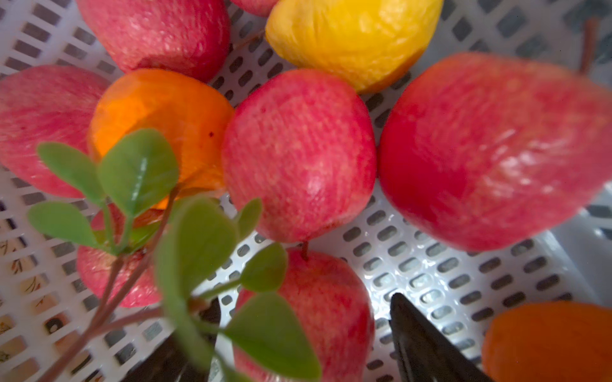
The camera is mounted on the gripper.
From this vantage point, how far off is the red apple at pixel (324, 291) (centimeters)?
8.0 cm.
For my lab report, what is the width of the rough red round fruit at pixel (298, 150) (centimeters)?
5.6 cm.
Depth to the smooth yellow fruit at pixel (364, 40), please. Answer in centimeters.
6.6 cm.
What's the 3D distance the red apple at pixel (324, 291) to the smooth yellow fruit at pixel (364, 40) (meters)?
0.081 m.
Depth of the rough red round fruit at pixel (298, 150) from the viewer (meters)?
0.066 m.
